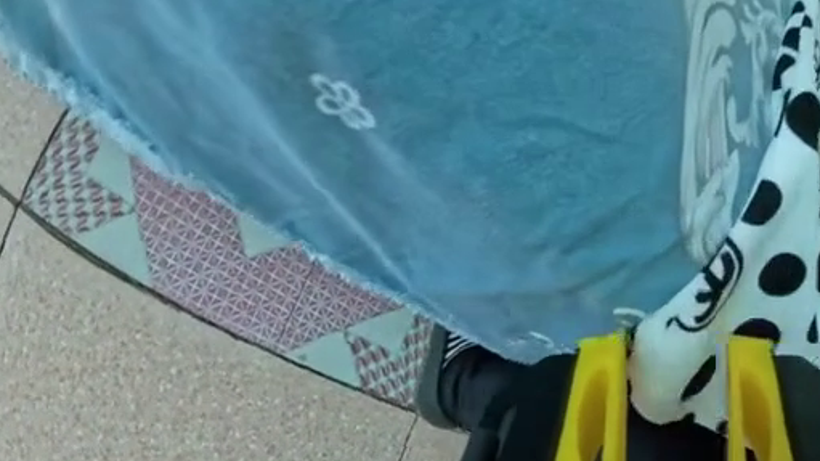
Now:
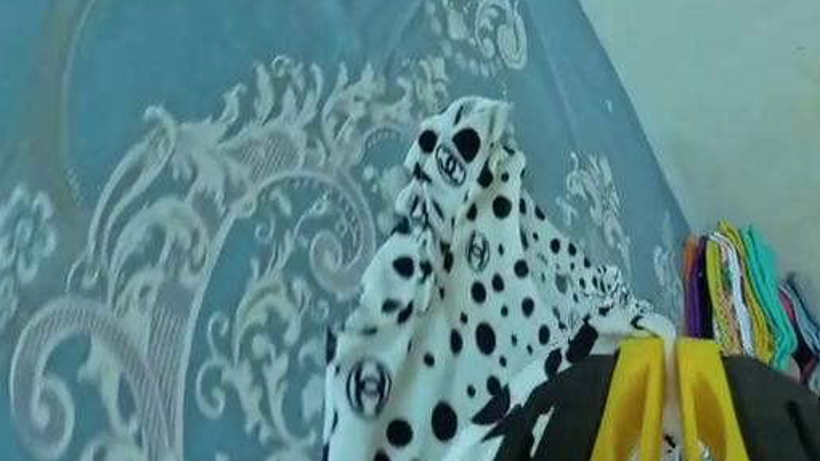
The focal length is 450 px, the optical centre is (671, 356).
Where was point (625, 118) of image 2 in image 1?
out of view
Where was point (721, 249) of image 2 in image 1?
out of view
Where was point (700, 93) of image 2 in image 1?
out of view
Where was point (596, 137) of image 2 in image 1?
out of view
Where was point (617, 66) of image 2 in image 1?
out of view
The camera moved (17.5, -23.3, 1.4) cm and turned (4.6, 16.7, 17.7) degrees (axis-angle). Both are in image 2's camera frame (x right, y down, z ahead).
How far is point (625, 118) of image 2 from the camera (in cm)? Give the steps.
Same point in image 1: out of view, so can't triangulate
Depth ~ 97.7 cm
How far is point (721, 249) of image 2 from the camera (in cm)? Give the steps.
Same point in image 1: out of view, so can't triangulate
Depth ~ 130.8 cm
